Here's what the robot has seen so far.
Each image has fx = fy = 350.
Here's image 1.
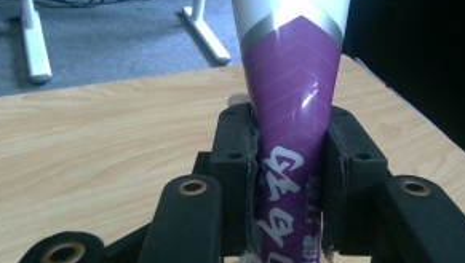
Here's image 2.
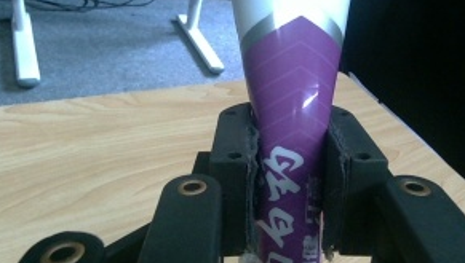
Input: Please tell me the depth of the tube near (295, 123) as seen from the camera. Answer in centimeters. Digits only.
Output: 8.7
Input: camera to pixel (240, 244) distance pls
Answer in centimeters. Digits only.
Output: 8.2
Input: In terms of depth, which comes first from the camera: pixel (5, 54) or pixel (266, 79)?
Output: pixel (266, 79)
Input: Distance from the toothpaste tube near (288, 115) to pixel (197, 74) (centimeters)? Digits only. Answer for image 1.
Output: 39.2
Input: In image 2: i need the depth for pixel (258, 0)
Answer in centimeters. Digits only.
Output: 8.1
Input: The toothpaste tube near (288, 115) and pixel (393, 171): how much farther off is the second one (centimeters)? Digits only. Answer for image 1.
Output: 31.1
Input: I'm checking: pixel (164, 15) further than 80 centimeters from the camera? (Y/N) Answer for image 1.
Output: Y
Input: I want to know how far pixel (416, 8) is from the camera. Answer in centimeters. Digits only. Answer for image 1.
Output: 124.1
